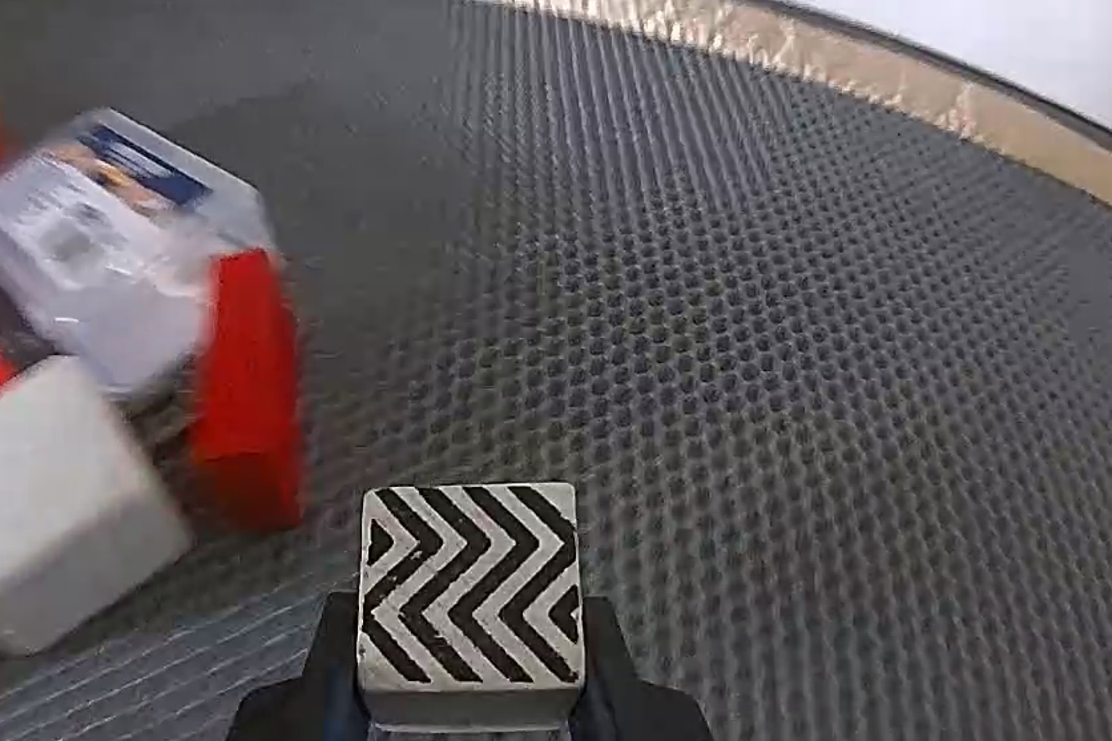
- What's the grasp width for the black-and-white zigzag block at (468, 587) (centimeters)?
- 3.0 cm.
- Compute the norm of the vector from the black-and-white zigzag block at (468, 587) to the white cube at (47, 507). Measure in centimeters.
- 9.6 cm.
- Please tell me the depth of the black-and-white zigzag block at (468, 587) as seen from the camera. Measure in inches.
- 4.3 in.
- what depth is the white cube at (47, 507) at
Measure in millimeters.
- 152 mm.
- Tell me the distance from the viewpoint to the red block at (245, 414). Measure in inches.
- 6.5 in.
